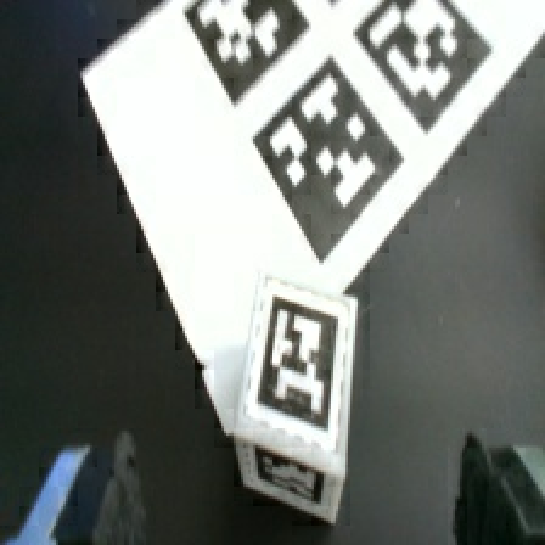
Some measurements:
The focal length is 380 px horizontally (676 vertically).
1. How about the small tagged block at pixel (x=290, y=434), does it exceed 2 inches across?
No.
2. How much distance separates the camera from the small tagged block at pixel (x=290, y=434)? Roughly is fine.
Roughly 10 centimetres.
